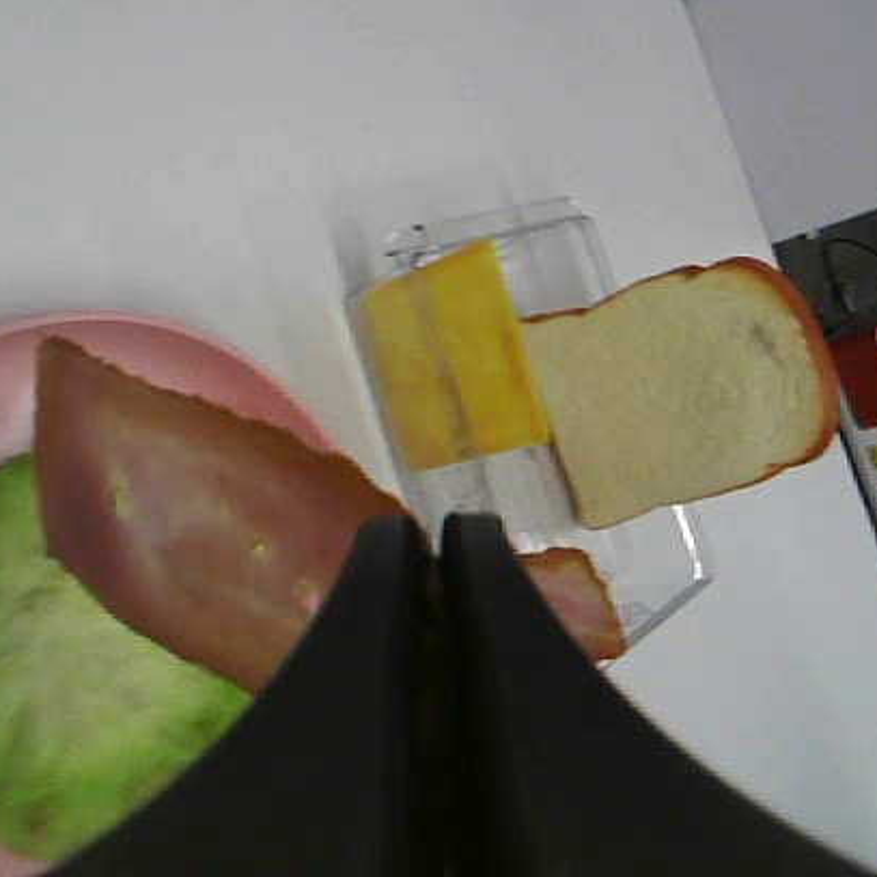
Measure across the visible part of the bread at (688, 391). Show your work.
True span: about 9.9 cm
Edge pixels: (654, 278), (720, 493)
Span in pixels = sqrt((720 - 654)^2 + (493 - 278)^2) = 225 px
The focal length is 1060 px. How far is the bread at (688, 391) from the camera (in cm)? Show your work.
Depth = focal length * true span / span in pixels = 1060 * 9.9 / 225 = 46.6 cm
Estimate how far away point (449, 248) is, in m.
0.43
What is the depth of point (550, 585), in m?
0.40
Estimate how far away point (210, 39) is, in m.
0.44
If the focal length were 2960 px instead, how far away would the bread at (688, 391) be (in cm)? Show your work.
Depth = focal length * true span / span in pixels = 2960 * 9.9 / 225 = 130.2 cm
